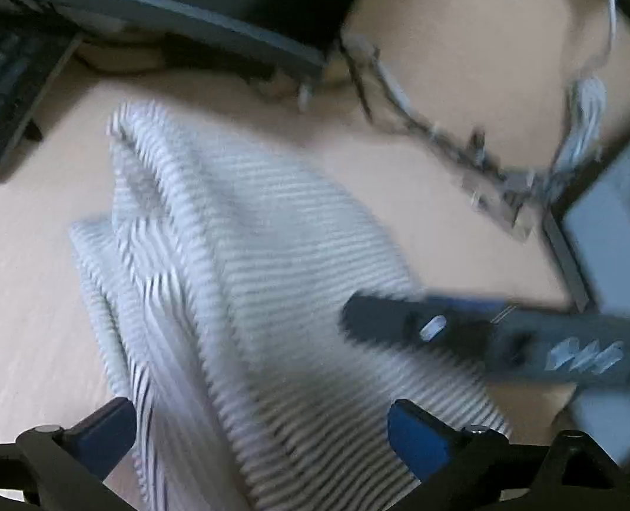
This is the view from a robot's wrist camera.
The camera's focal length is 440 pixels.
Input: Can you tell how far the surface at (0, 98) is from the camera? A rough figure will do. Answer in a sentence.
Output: In camera coordinates, the surface at (0, 98) has a depth of 21 cm.
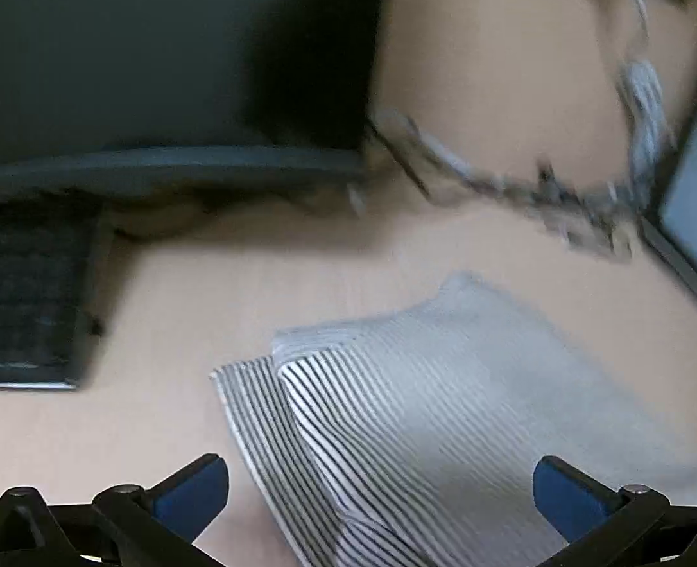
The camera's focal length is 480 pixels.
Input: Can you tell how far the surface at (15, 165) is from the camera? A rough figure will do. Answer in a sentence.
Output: In camera coordinates, the surface at (15, 165) has a depth of 23 cm.
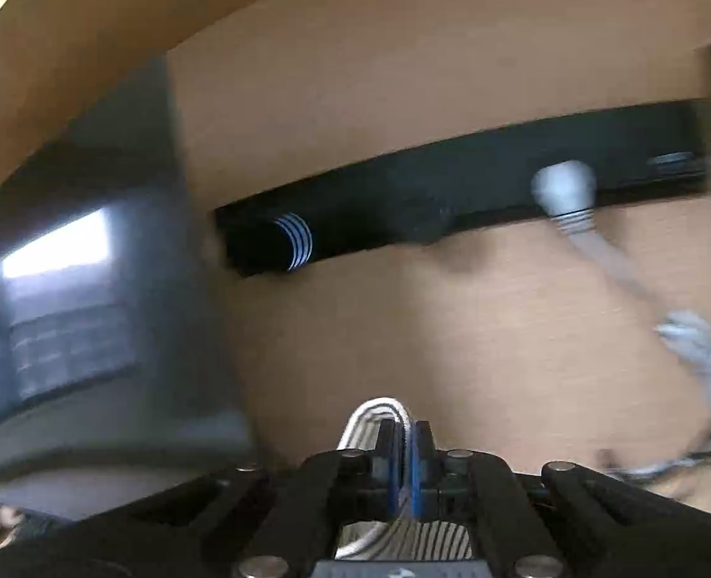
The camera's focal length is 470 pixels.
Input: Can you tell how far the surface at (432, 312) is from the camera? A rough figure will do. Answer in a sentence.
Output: In camera coordinates, the surface at (432, 312) has a depth of 46 cm.
